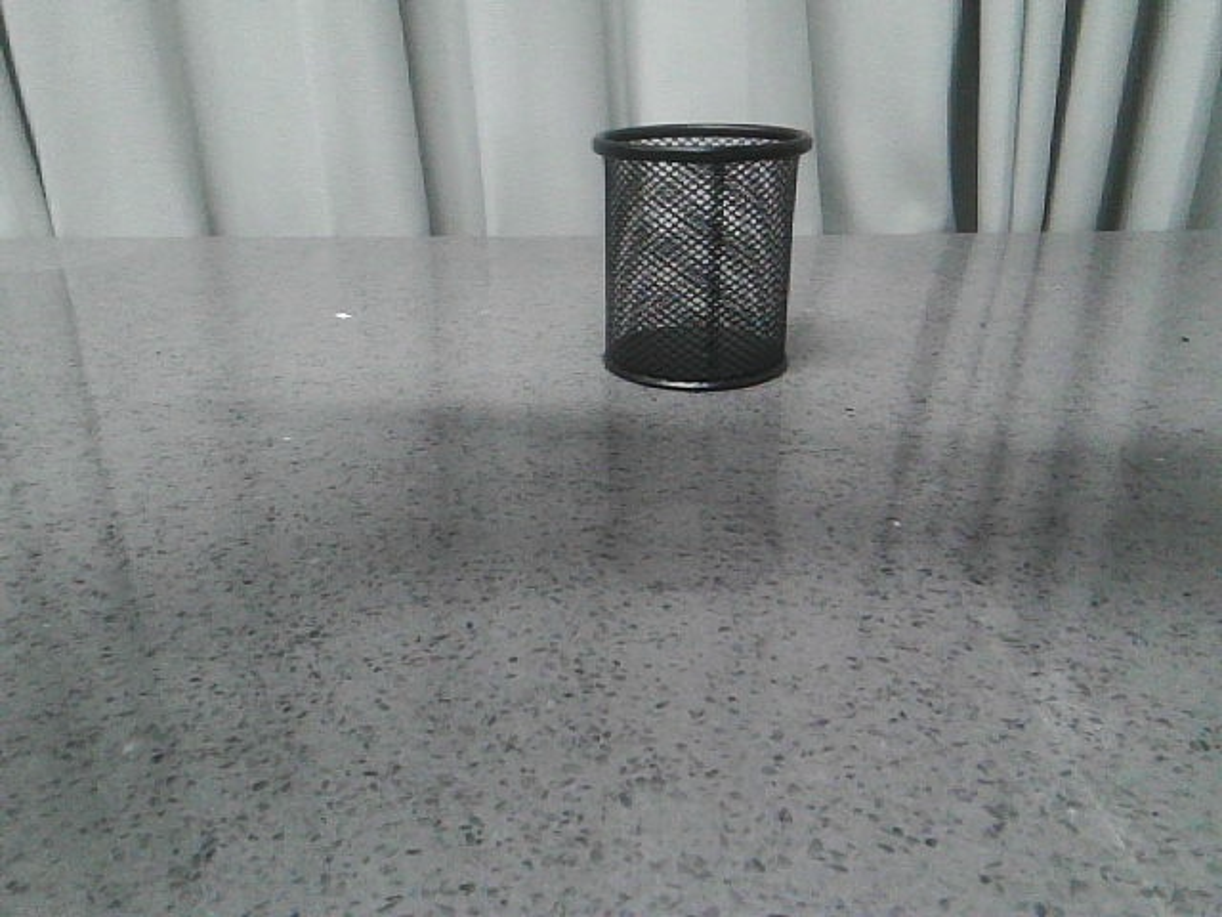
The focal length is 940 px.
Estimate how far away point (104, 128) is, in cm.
64.1
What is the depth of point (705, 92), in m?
0.637
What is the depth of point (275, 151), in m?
0.690
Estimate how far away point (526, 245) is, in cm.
67.6
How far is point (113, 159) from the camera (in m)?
0.648
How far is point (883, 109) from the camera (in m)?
0.679
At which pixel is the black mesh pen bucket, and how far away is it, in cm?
(707, 312), 37.0 cm
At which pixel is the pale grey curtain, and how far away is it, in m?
(119, 117), 0.637 m
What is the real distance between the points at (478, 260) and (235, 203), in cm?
18.5
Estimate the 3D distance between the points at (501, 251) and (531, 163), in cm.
6.6
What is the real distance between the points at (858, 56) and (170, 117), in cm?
48.3
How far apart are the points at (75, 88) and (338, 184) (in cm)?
18.0
